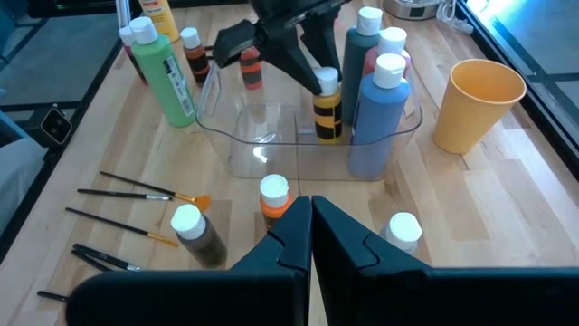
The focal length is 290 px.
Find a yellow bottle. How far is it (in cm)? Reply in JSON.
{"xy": [159, 16], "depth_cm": 58.5}
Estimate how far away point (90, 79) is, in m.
1.977
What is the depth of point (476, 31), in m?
0.564
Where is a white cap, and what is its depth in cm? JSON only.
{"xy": [187, 221], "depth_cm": 26.2}
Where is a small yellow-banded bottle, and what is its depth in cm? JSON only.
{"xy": [327, 100], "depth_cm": 33.3}
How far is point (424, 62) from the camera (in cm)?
53.8
